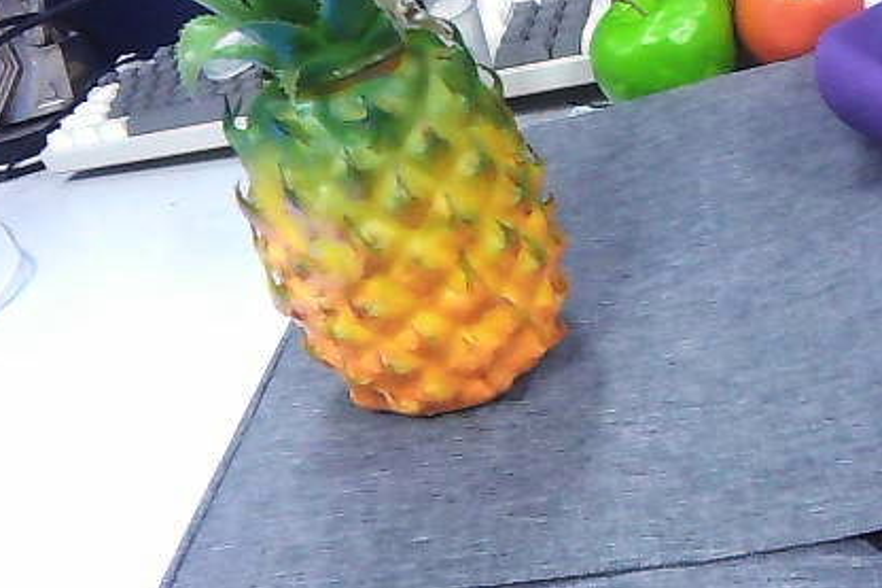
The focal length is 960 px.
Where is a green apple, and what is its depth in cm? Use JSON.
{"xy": [666, 35], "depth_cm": 50.9}
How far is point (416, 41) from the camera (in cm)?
28.8
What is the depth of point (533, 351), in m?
0.336
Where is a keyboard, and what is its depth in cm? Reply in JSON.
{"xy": [539, 18], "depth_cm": 63.1}
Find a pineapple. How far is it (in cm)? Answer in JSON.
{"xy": [397, 209], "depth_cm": 29.2}
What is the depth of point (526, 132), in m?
0.517
